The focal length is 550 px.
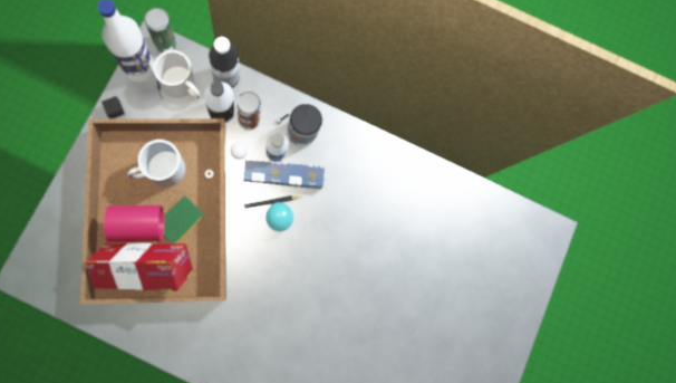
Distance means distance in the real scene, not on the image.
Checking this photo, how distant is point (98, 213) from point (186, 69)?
398 millimetres

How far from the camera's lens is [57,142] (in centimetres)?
200.7

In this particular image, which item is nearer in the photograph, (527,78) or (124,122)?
(124,122)

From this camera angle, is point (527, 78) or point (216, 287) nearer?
point (216, 287)

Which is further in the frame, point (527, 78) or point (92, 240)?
point (527, 78)

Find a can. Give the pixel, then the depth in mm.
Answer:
(249, 111), 1159 mm

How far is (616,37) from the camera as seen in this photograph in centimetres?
243.6

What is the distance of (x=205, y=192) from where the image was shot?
1.247m

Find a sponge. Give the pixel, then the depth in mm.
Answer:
[181, 219], 1205 mm

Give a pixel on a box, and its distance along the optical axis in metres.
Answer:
(139, 266), 1.069 metres

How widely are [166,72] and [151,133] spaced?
0.156 meters

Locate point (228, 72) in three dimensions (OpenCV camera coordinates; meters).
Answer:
(-0.245, -0.264, 1.188)

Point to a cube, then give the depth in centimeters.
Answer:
(113,107), 121.0 centimeters

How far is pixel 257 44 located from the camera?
6.267 ft

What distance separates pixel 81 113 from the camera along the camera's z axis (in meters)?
2.038

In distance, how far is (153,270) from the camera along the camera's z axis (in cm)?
106.7

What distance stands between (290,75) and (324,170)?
897 mm

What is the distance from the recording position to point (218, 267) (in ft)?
4.022

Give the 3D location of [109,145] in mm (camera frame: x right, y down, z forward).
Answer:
(-534, -106, 1229)

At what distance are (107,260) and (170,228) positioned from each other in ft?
0.518

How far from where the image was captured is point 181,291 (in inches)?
47.45
